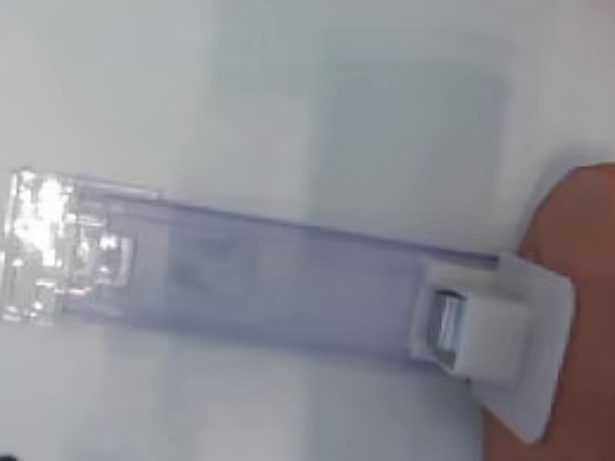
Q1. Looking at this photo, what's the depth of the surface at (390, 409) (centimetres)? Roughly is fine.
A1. 31 centimetres.

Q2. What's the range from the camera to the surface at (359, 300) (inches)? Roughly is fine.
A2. 12 inches.

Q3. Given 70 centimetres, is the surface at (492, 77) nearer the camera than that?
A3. Yep.

